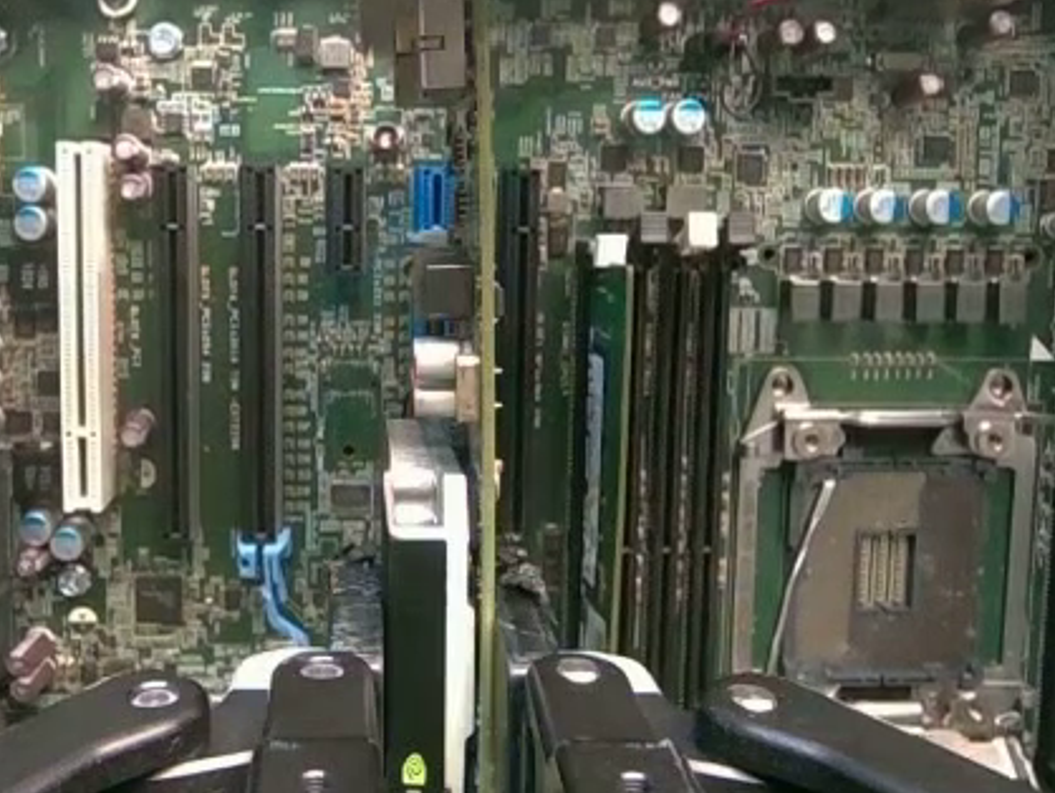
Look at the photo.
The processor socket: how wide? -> 7.9 centimeters
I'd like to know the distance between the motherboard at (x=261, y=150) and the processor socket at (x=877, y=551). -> 18.3 centimeters
